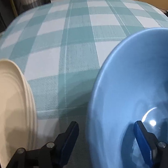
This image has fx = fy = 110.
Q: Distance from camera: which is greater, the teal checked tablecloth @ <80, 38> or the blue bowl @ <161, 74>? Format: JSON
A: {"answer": "teal checked tablecloth"}
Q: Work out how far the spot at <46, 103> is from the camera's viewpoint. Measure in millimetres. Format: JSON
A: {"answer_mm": 169}
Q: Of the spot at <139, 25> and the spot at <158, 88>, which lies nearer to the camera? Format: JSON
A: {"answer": "spot at <158, 88>"}
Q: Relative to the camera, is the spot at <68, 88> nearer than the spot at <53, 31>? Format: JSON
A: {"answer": true}
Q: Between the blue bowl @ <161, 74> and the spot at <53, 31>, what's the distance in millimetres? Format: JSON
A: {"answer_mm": 272}
